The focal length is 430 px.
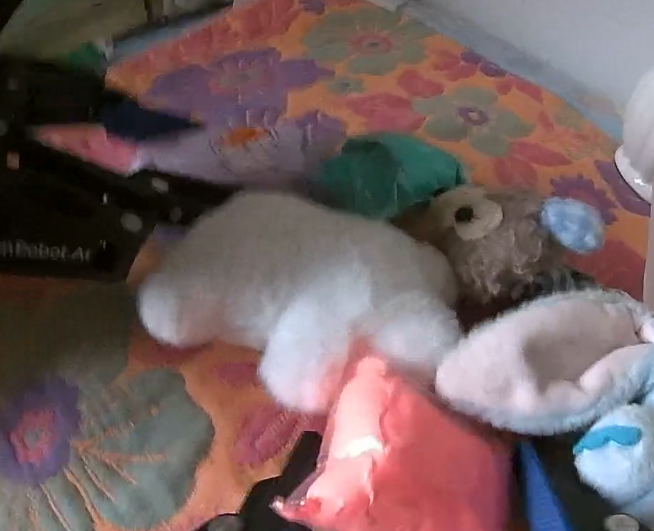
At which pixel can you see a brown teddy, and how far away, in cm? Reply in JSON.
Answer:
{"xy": [504, 250], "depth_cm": 11.7}

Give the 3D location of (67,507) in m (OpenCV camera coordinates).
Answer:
(-0.089, 0.070, 0.104)

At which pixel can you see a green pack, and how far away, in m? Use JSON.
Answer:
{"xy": [386, 174], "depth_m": 0.152}

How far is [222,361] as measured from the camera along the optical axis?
137mm

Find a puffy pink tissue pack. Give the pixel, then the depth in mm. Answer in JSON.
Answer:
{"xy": [413, 486], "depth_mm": 79}

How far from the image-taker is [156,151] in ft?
0.596

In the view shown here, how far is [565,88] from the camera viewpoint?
279 mm

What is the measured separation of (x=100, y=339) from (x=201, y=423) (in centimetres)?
5.3

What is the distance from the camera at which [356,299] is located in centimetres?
10.7

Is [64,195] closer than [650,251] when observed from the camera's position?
Yes

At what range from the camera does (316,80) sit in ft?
0.834

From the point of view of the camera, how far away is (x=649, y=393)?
3.30 inches

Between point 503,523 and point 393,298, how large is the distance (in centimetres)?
6.4

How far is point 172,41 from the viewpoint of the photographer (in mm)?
294

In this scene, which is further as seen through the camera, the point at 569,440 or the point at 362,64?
the point at 362,64

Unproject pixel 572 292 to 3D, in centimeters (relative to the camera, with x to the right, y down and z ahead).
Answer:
(6.7, 0.6, 10.4)

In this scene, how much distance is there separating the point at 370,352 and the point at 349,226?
0.129 feet

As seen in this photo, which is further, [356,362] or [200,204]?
[200,204]

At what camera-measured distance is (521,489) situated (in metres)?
0.091

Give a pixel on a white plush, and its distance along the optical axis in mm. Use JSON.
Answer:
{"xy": [302, 285], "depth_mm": 110}

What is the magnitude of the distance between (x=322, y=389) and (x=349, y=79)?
0.216 meters
